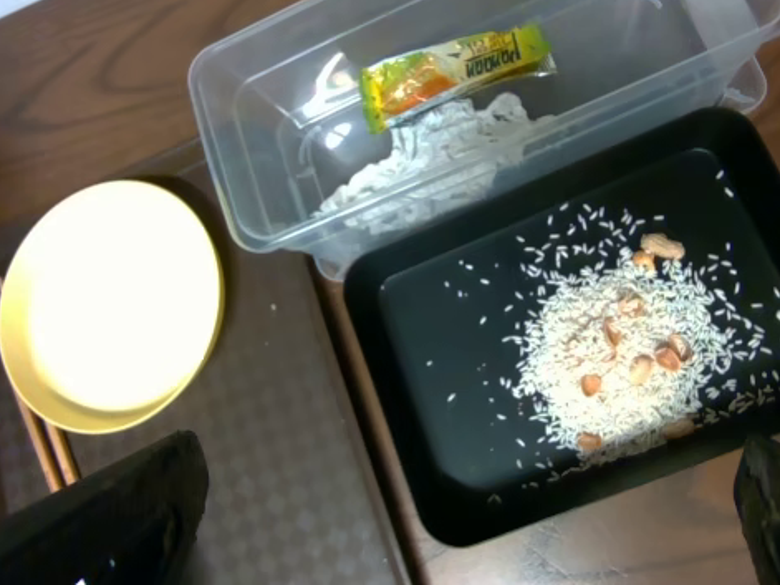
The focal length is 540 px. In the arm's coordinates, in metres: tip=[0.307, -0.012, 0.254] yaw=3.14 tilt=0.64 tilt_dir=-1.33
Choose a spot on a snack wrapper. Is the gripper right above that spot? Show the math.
Snack wrapper: at (414, 80)
Where the gripper would land: (535, 413)
Offset right in the image ≈ -0.075 m
Offset up in the image ≈ 0.221 m
Image right, in the arm's axes = (cos(yaw), sin(yaw)) = (cos(3.14), sin(3.14)) = (-1.000, 0.002)
Image up, in the arm's axes = (-sin(yaw), cos(yaw)) = (-0.002, -1.000)
Move = offset right × image right + offset up × image up = -0.075 × (-1.000, 0.002) + 0.221 × (-0.002, -1.000) = (0.075, -0.221) m
Target = tip + move = (0.307, -0.012) + (0.075, -0.221) = (0.382, -0.233) m
Length of the move = √(0.075² + (-0.221)²) = 0.233 m
Lined up (within 0.02 m)? 0.233 ≥ 0.02, so no
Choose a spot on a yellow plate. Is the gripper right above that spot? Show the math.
Yellow plate: at (110, 312)
Where the gripper would land: (535, 413)
Offset right in the image ≈ -0.322 m
Offset up in the image ≈ 0.070 m
Image right, in the arm's axes = (cos(yaw), sin(yaw)) = (cos(3.14), sin(3.14)) = (-1.000, 0.002)
Image up, in the arm's axes = (-sin(yaw), cos(yaw)) = (-0.002, -1.000)
Move = offset right × image right + offset up × image up = -0.322 × (-1.000, 0.002) + 0.070 × (-0.002, -1.000) = (0.322, -0.071) m
Target = tip + move = (0.307, -0.012) + (0.322, -0.071) = (0.629, -0.083) m
Length of the move = √(0.322² + (-0.071)²) = 0.330 m
Lined up (within 0.02 m)? 0.330 ≥ 0.02, so no
